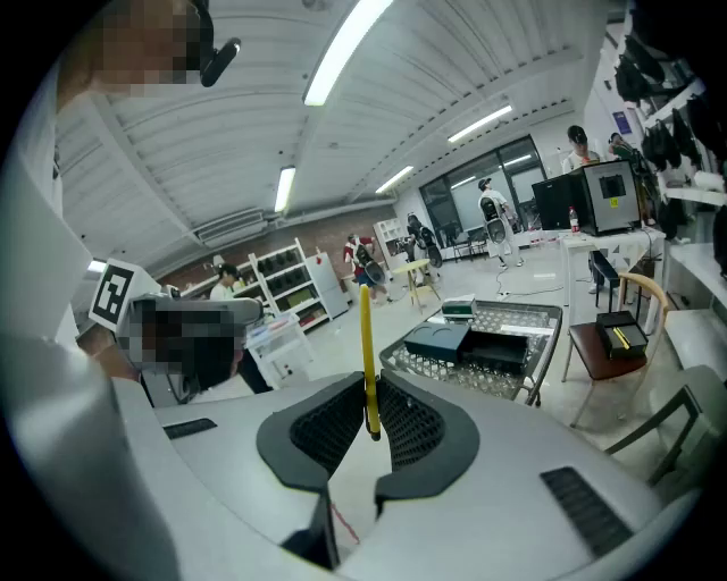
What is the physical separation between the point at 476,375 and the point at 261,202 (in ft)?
13.175

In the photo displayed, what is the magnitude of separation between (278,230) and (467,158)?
501.9 centimetres

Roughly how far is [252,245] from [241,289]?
1067mm

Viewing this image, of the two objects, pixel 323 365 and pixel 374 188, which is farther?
pixel 374 188

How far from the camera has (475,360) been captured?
0.500m

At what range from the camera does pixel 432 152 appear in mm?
3367

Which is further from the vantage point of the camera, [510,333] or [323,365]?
[323,365]

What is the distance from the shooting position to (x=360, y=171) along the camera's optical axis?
11.080 feet

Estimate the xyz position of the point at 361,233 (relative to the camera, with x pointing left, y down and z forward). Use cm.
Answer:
(28.0, -164.5, 492.8)

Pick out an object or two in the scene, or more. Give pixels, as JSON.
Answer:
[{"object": "thin yellow stick", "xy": [366, 351]}]

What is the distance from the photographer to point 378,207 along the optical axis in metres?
5.280

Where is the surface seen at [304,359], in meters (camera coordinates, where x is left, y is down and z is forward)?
(1.044, 1.111, 2.494)

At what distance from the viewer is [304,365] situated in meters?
2.306

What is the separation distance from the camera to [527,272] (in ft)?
7.101

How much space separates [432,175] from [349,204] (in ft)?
8.366

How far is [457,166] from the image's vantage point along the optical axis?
374.1 centimetres

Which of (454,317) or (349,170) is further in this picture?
(349,170)

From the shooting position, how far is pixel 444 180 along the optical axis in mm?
4274
